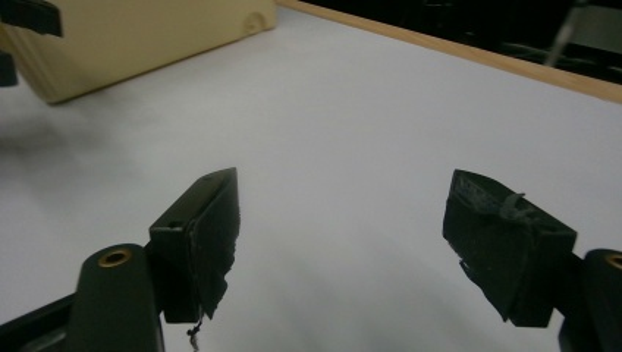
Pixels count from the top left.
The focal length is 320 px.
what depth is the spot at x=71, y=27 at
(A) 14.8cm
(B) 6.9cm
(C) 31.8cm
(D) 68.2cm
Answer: C
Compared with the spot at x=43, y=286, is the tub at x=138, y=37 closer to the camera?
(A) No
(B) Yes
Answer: A
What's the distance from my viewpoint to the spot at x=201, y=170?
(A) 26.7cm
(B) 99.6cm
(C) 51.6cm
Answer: A
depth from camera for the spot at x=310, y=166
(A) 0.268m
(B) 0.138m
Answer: A
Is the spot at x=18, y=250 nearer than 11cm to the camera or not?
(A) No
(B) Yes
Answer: A
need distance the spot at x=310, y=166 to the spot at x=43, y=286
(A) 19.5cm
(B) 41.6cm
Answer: A
